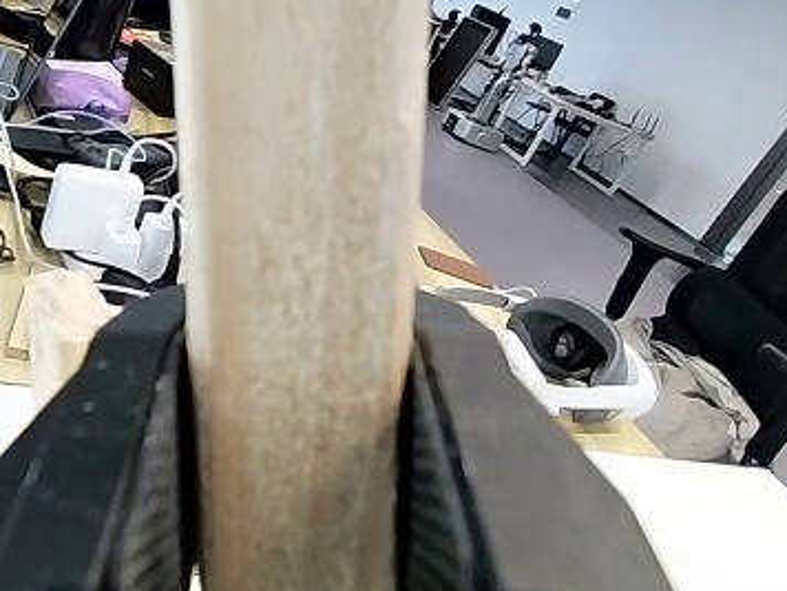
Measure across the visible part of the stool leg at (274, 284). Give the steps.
True span ≈ 2.4 cm
Edge pixels: (186, 284), (414, 284)
Apparent span = 414 - 186 = 228 px
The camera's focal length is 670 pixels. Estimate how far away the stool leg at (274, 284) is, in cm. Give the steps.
Distance from the camera = focal length × true span / apparent span = 670 × 2.4 / 228 = 7.1 cm
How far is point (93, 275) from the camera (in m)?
0.59
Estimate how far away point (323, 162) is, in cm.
6.6
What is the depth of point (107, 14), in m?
1.06
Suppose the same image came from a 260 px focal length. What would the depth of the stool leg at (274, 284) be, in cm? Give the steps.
Distance from the camera = focal length × true span / apparent span = 260 × 2.4 / 228 = 2.7 cm
